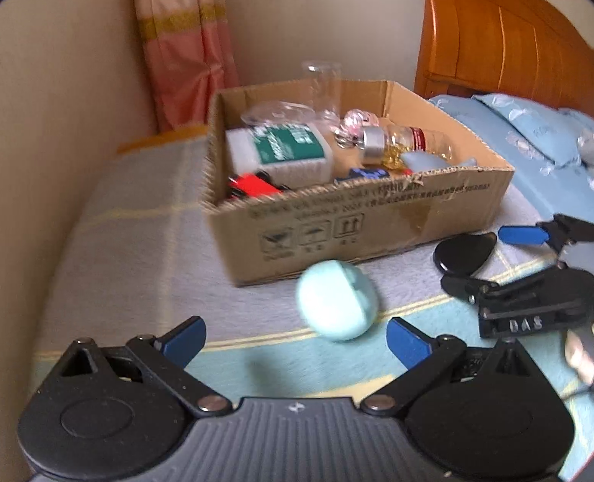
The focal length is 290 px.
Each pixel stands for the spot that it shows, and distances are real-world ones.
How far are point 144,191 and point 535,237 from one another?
41.1 cm

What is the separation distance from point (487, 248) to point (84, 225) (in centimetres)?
41.5

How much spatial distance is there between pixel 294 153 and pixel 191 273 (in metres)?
0.13

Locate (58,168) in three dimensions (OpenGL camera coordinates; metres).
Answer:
(-0.328, 0.104, -0.283)

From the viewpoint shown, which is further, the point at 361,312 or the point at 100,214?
the point at 100,214

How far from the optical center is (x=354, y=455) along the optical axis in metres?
0.04

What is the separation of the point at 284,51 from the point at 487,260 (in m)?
0.97

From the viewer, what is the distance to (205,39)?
542mm

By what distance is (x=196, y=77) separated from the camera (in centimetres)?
61.3

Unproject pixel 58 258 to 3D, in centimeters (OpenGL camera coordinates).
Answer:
(-30.9, -1.9, -27.3)

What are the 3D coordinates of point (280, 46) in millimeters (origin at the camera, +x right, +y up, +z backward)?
(-58, 695, -848)

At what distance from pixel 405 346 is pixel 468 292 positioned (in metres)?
0.10

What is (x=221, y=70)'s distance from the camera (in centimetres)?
62.5

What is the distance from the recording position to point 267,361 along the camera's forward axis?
0.566 feet

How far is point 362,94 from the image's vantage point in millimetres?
363

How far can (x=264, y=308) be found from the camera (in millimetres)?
199

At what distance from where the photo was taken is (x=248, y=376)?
0.541ft

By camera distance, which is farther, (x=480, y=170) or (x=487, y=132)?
(x=487, y=132)

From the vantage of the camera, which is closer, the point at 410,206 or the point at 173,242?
the point at 410,206

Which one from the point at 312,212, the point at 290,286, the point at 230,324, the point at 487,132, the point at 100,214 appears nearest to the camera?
the point at 312,212

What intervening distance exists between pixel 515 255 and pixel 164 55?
0.78 m

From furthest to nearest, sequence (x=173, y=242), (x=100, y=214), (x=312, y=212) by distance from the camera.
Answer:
(x=100, y=214) → (x=173, y=242) → (x=312, y=212)

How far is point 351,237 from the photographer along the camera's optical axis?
0.20 m
